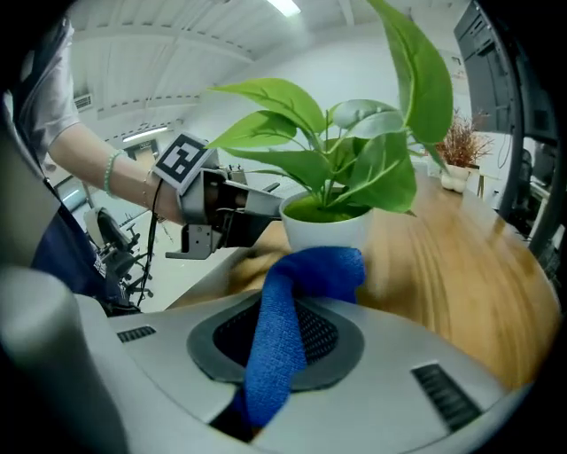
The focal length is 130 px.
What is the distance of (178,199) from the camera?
122 mm

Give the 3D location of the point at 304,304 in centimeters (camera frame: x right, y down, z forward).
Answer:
(1.5, 5.2, 8.0)

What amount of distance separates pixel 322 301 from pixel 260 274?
121 mm

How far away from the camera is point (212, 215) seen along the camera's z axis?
0.154 m

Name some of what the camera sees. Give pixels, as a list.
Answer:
- cloth [275,346]
- table [461,266]

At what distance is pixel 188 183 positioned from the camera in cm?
12.3

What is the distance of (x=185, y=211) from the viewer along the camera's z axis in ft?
0.423

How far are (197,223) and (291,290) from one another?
0.129 metres

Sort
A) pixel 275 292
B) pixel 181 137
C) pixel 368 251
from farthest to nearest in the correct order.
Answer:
pixel 368 251
pixel 181 137
pixel 275 292

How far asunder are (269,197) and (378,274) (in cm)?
16.5

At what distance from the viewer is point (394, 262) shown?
14.1cm

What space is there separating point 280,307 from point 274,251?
15.0cm

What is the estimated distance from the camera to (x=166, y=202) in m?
0.133

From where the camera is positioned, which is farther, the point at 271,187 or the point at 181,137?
the point at 271,187

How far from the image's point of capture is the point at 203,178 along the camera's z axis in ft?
0.423

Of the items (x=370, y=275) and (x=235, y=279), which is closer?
(x=370, y=275)

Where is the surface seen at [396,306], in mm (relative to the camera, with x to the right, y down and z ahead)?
(115, 81, 98)

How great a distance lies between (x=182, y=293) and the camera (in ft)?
0.606
